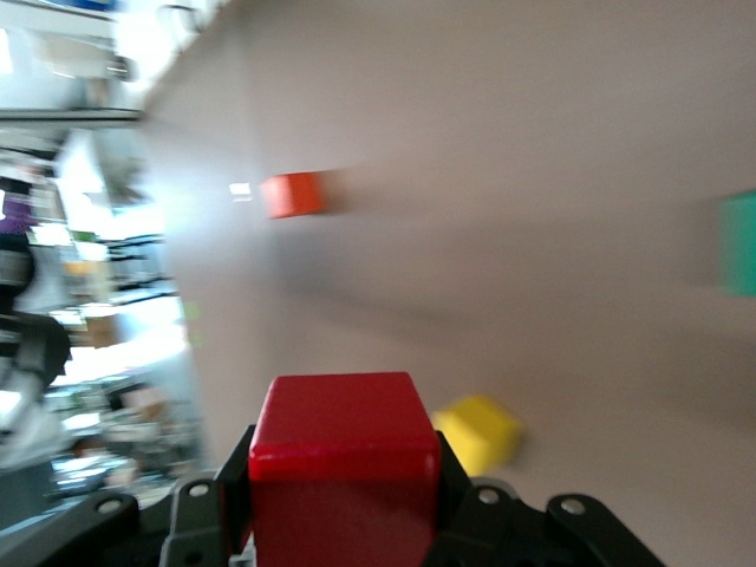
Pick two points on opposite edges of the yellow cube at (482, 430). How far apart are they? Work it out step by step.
True size ≈ 7.3 cm
Edge pixels: (460, 398), (505, 463)
Apparent size = √((505 - 460)² + (463 - 398)²) = 79 px
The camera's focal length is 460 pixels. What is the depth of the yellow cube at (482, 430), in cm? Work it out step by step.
Depth = focal length · true size / apparent size = 460 · 7.3 / 79 = 42.5 cm
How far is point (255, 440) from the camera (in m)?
0.128
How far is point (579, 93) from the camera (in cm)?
30.3
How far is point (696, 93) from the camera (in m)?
0.252
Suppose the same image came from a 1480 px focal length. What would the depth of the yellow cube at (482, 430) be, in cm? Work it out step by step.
Depth = focal length · true size / apparent size = 1480 · 7.3 / 79 = 136.8 cm
